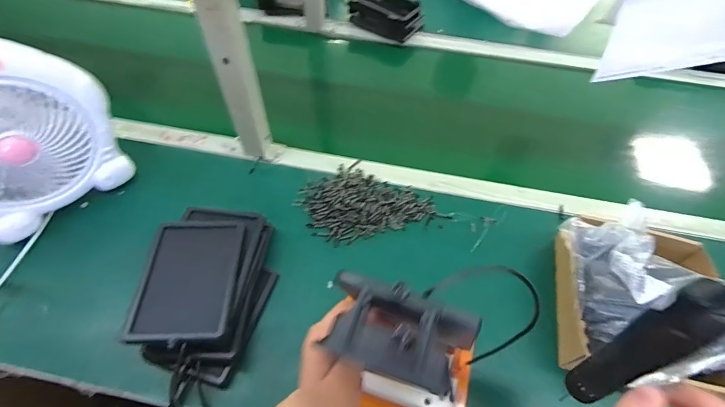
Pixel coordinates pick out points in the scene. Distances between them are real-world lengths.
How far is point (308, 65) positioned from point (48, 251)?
2.576ft

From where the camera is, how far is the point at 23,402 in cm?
78.1

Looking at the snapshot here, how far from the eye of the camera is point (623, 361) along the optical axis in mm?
309

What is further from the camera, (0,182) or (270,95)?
(270,95)

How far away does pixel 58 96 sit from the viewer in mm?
524

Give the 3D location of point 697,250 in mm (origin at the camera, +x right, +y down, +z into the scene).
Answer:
(476, 67, 525)

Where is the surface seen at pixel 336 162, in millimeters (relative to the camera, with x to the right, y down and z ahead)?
(-51, -81, 723)

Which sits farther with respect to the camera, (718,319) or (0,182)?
(0,182)

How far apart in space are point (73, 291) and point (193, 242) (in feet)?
0.848

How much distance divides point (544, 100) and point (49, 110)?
197.0 cm

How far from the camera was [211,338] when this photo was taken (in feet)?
1.405

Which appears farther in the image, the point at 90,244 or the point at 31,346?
the point at 90,244

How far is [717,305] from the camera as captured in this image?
0.781 feet

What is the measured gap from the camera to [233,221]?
526 millimetres

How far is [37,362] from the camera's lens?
54.0cm

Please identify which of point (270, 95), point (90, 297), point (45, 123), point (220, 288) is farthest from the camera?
point (270, 95)

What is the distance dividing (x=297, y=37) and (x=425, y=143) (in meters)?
0.747

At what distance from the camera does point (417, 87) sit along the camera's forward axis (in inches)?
54.60

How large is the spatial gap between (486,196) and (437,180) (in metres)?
0.093

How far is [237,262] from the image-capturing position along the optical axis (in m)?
0.488

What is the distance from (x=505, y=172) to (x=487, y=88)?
524mm

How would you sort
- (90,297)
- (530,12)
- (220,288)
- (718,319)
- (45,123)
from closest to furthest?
(718,319)
(530,12)
(220,288)
(45,123)
(90,297)

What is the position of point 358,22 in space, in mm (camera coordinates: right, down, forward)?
(-11, -483, 985)
